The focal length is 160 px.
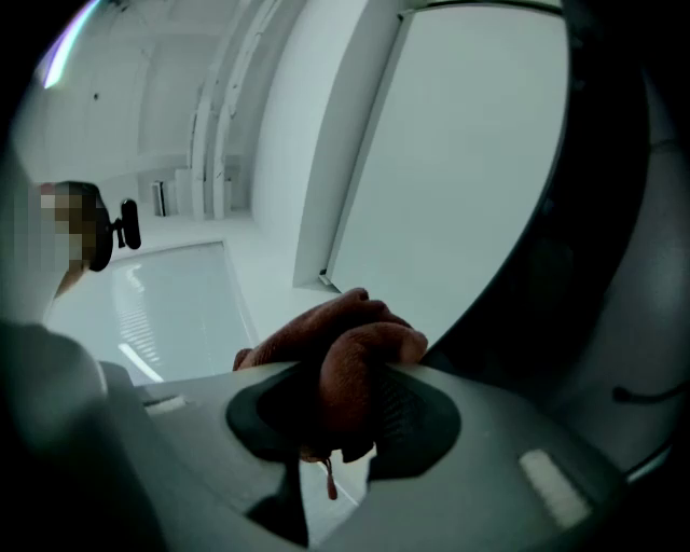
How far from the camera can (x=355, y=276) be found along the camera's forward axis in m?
0.662

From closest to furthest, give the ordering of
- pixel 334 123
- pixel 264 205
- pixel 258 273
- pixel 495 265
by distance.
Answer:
pixel 495 265, pixel 334 123, pixel 258 273, pixel 264 205

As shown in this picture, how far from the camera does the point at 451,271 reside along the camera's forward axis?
0.385m

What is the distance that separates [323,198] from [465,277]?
0.544 m

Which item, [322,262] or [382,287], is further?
[322,262]

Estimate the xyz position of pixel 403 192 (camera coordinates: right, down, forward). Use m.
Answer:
(0.172, -0.247, 0.441)

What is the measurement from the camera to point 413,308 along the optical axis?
1.602 ft

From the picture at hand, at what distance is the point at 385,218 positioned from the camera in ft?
1.665

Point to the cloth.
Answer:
(347, 361)

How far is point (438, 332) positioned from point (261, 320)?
0.616 m

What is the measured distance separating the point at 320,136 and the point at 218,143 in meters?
1.079

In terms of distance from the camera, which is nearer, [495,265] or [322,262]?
[495,265]

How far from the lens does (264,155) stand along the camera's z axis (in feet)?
2.976

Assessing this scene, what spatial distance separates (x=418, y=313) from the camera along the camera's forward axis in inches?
18.74

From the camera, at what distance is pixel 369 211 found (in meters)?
0.552

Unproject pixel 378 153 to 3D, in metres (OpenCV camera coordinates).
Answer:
(0.110, -0.408, 0.468)

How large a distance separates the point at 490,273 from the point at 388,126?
1.747ft

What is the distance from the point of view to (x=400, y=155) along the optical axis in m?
0.416
